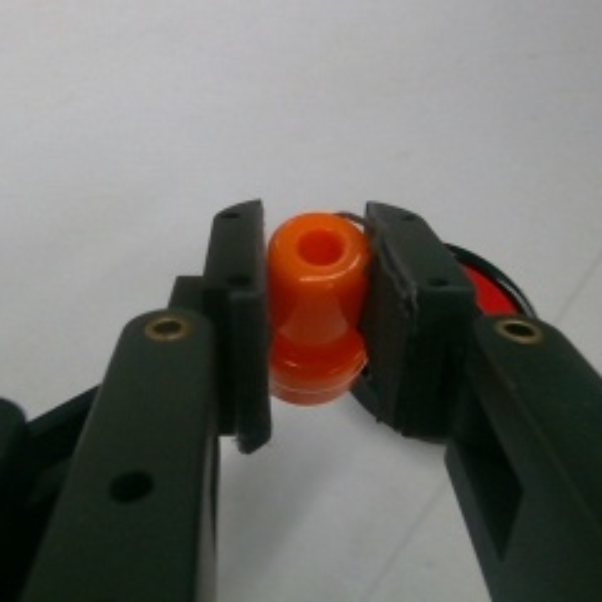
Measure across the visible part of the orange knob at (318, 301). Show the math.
Actual size ~ 3.7 cm
Edge pixels: (318, 214), (318, 402)
Size in the image = 402 - 214 = 188 px
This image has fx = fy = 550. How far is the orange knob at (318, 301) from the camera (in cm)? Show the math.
Distance from the camera = focal length * actual size / size in the image = 550 * 3.7 / 188 = 10.8 cm
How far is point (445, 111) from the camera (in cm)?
25.1
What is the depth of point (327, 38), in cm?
26.7
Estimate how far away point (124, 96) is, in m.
0.22
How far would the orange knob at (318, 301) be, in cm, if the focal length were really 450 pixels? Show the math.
Distance from the camera = focal length * actual size / size in the image = 450 * 3.7 / 188 = 8.9 cm
